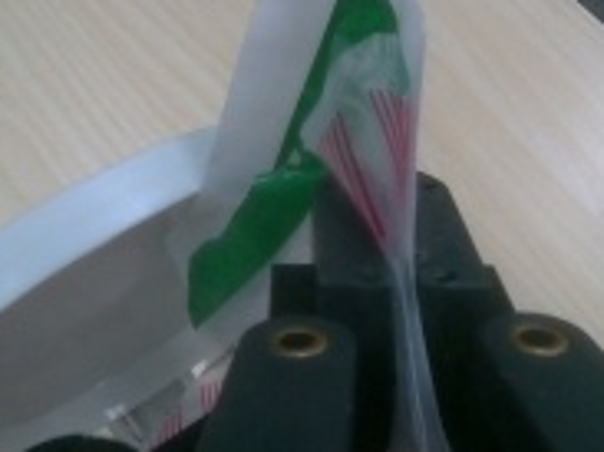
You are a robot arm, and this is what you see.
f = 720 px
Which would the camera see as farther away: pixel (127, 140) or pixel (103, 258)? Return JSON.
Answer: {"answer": "pixel (127, 140)"}
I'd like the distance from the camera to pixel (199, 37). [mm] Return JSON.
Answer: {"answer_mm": 363}
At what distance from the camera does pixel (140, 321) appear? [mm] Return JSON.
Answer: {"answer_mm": 148}
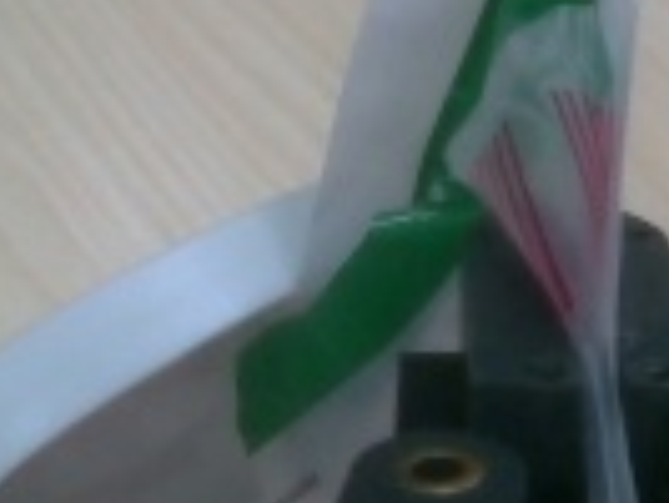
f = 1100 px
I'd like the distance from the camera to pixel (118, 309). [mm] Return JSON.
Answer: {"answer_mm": 112}
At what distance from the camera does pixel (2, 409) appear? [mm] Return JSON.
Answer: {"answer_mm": 108}
